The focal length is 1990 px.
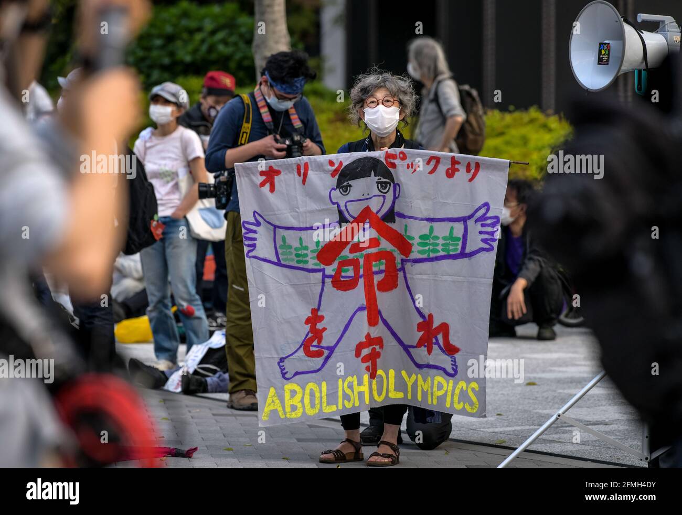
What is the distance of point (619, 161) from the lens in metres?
4.24

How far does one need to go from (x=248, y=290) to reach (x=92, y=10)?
724 centimetres

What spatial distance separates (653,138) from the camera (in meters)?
4.32

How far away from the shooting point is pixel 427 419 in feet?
36.0

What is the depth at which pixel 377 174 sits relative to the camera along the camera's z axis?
34.4 feet

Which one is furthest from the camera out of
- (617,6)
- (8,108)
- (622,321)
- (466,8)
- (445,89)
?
(466,8)

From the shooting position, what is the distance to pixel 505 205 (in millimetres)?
19844

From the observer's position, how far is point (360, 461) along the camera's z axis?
1086 cm

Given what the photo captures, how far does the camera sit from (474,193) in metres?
10.3

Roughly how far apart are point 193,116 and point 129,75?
16410mm

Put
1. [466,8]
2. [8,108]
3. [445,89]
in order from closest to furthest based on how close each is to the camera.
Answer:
[8,108], [445,89], [466,8]

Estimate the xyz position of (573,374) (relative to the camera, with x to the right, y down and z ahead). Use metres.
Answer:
(1.89, 0.95, 16.16)

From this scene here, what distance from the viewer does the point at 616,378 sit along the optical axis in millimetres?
4414

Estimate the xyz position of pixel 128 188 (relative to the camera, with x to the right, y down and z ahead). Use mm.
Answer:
(-1344, -440, 12633)

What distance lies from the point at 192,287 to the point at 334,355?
19.6 ft

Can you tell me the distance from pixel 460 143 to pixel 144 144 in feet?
12.0

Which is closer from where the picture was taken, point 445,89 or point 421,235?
point 421,235

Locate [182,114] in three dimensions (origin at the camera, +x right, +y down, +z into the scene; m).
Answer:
(-1.57, -1.42, 19.77)

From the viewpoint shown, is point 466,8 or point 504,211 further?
point 466,8

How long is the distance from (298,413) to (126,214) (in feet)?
7.53

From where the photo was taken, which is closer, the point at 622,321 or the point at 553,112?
the point at 622,321
